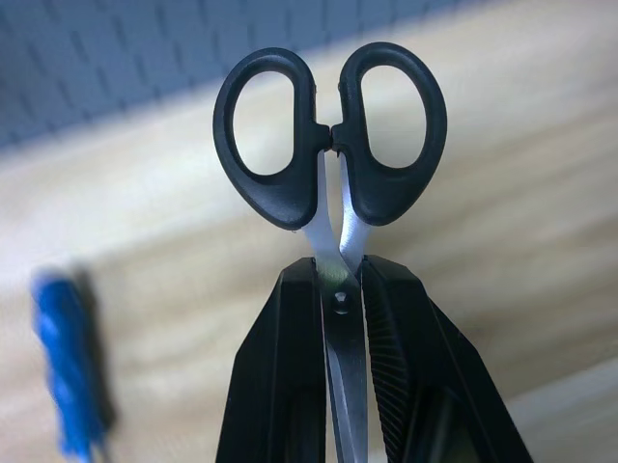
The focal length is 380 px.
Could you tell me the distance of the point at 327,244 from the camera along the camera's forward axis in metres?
0.093

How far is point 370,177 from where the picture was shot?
91 mm

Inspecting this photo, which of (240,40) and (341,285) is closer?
(341,285)

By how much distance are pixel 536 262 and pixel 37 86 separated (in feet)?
0.966

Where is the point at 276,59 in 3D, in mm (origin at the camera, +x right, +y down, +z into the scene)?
(-8, -44, 96)

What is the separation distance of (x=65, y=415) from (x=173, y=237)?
101 mm

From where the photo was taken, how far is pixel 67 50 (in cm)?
20.8

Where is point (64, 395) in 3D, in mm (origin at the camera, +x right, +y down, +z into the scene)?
(-111, 74, 171)

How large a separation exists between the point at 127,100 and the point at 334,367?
0.225 meters

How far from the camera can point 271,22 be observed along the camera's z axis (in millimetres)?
223

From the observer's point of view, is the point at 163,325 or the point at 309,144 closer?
the point at 309,144

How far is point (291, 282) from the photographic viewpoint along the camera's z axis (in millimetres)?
78

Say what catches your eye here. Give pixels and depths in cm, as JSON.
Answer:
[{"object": "black-handled scissors", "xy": [332, 146], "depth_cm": 9.5}]

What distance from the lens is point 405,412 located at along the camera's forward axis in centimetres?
6.4

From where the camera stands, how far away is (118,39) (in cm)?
20.9

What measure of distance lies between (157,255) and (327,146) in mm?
159

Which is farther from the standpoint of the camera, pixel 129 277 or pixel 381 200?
pixel 129 277

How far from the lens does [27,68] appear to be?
0.211 metres
